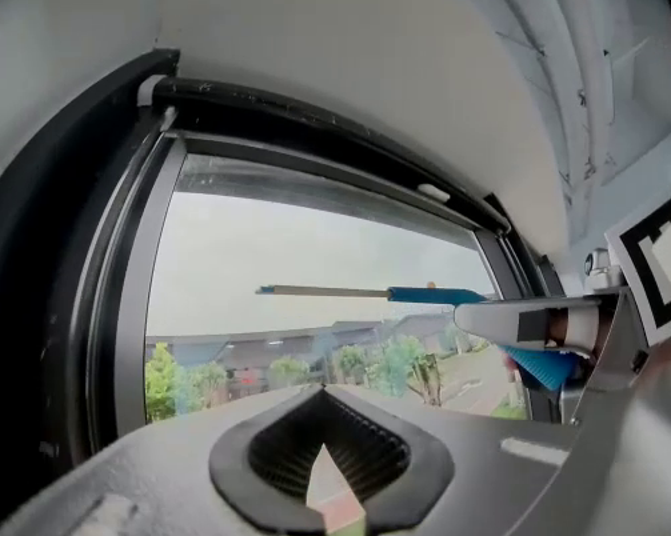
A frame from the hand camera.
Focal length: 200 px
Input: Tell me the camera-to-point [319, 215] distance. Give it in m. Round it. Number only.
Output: 0.30
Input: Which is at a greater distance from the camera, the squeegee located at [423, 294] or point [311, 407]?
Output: squeegee located at [423, 294]
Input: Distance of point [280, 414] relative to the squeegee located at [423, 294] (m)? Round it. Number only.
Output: 0.16
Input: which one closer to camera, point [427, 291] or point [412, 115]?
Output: point [427, 291]
